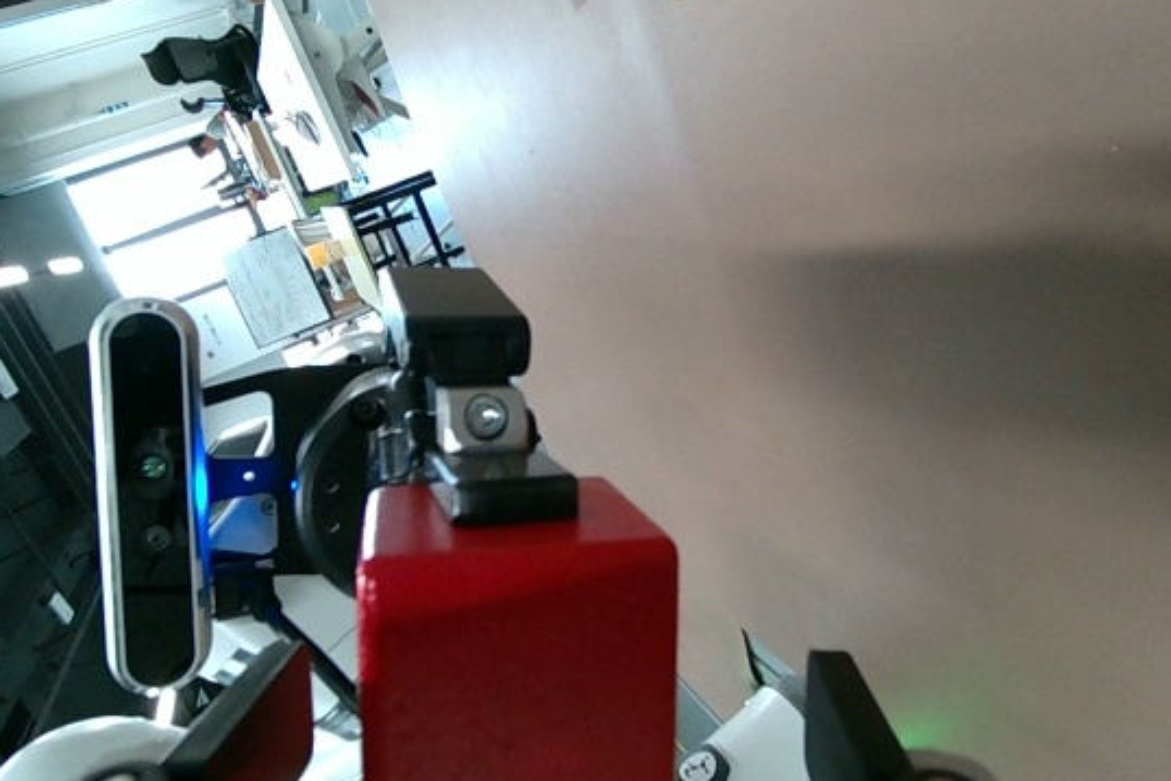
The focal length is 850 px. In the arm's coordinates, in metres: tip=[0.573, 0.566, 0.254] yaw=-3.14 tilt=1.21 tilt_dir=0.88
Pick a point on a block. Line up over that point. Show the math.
Block: at (510, 686)
Spot straight below the gripper: (568, 668)
Offset right in the picture ≈ -0.004 m
Offset up in the picture ≈ -0.001 m
Picture right, in the arm's axes = (cos(yaw), sin(yaw)) = (cos(-3.14), sin(-3.14)) = (-1.000, -0.002)
Picture up, in the arm's axes = (-sin(yaw), cos(yaw)) = (0.002, -1.000)
Move = offset right × picture right + offset up × picture up = -0.004 × (-1.000, -0.002) + (-0.001) × (0.002, -1.000) = (0.004, 0.001) m
Target = tip + move = (0.573, 0.566) + (0.004, 0.001) = (0.577, 0.567) m
Length of the move = √(0.004² + 0.001²) = 0.004 m
Lined up before moving (within 0.02 m)? 0.004 < 0.02, so yes
